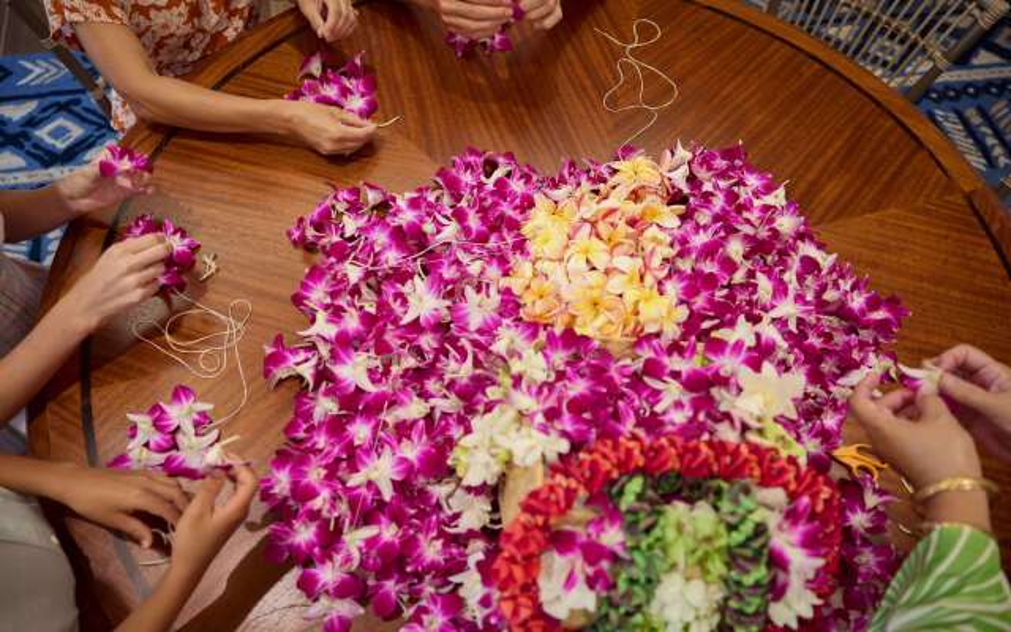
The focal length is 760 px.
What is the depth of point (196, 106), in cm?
102.5
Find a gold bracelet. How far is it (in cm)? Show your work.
Pixel: (956, 487)
Opposite edges: (913, 493), (995, 484)
Size in pixels = sqrt((995 - 913)^2 + (493 - 484)^2) = 82 px
Real size: about 7.4 cm
Distance = focal length * real size / size in pixels = 760 * 7.4 / 82 = 68.6 cm
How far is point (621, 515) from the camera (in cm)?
61.1
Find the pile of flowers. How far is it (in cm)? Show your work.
Pixel: (174, 438)
Opposite edges: (109, 462), (231, 440)
Size in pixels = sqrt((231 - 109)^2 + (462 - 440)^2) = 124 px
Real size: about 13.4 cm
Distance = focal length * real size / size in pixels = 760 * 13.4 / 124 = 82.1 cm
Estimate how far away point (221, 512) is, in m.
0.75
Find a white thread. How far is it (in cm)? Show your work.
Pixel: (206, 343)
Opposite edges: (141, 319), (248, 386)
Size in pixels = sqrt((248 - 141)^2 + (386 - 319)^2) = 126 px
Real size: about 15.0 cm
Distance = focal length * real size / size in pixels = 760 * 15.0 / 126 = 90.5 cm
